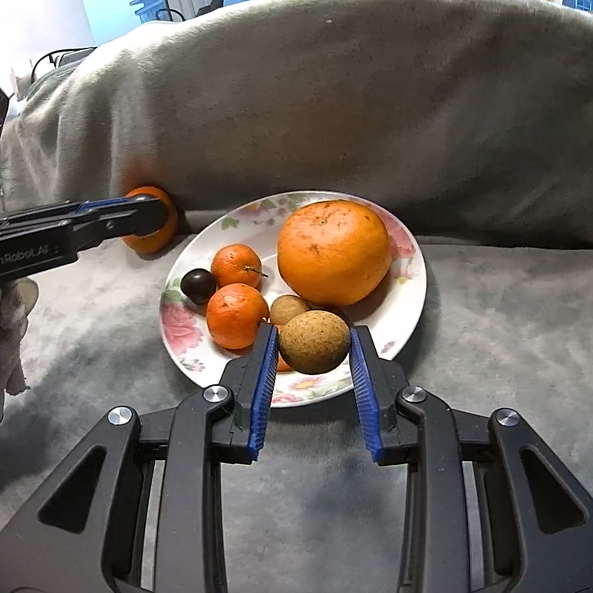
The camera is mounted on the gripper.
**Question:** how wide would u say the large orange @ <334, 246> is
**Answer:** 68 mm

**Question:** I want to know how far the floral plate is from the camera.
**Answer:** 182 mm

